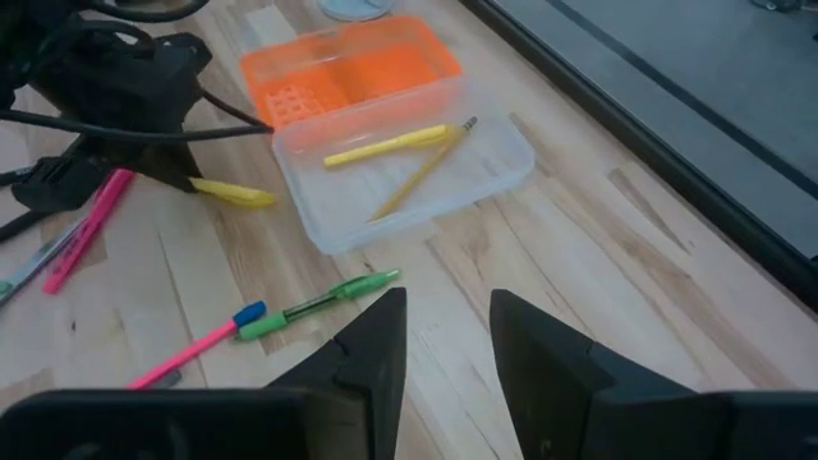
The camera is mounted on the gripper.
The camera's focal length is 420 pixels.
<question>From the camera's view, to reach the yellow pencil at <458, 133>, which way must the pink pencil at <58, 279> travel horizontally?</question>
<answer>right</answer>
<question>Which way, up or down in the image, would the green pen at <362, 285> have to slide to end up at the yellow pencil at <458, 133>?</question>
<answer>up</answer>
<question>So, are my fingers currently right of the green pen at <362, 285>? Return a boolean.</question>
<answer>True</answer>
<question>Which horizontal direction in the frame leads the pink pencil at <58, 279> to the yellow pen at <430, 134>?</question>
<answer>right</answer>
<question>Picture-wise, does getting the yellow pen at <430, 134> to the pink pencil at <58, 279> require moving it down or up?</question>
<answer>down</answer>
